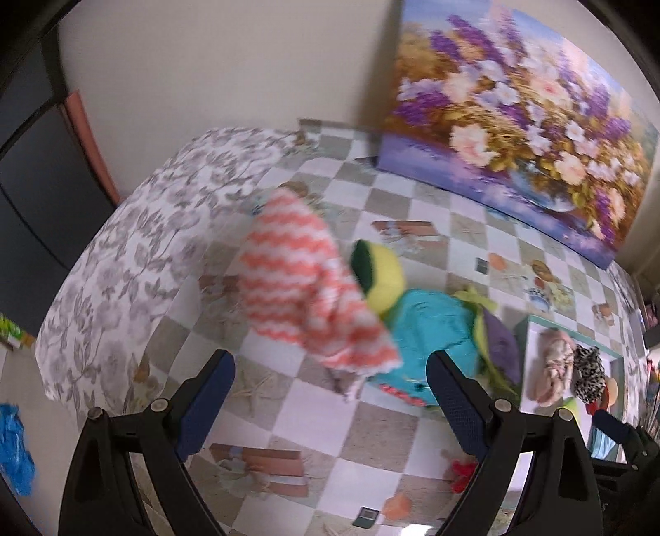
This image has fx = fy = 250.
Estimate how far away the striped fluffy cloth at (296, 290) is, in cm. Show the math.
True size ≈ 13.0 cm
Edge pixels: (255, 219), (343, 370)
Apparent size = √((343 − 255)² + (370 − 219)²) = 175 px
Distance = focal length × true size ÷ apparent size = 250 × 13.0 ÷ 175 = 18.6 cm
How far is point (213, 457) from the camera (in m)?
0.190
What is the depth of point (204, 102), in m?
0.486
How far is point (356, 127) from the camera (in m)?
0.410
